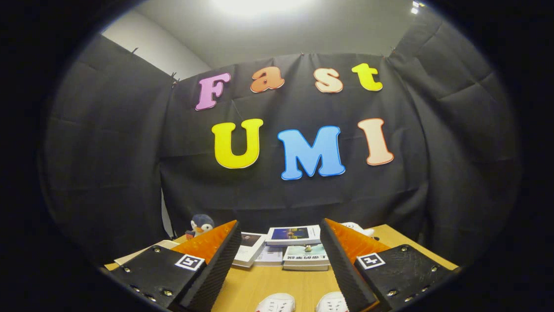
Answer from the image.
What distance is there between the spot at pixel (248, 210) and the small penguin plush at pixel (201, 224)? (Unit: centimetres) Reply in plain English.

The straight-line distance between the spot at pixel (248, 210) and the small penguin plush at pixel (201, 224) is 37.8 centimetres.

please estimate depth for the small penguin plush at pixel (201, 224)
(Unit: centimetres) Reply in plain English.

The camera is separated from the small penguin plush at pixel (201, 224) by 56.7 centimetres.

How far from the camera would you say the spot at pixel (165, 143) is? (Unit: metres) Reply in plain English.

From where the picture was taken, the spot at pixel (165, 143) is about 1.031 metres away.

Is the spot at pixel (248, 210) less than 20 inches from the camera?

no

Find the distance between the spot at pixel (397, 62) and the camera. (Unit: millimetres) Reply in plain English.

From the lens, the spot at pixel (397, 62) is about 855 millimetres away.

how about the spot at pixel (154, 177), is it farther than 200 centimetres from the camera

no

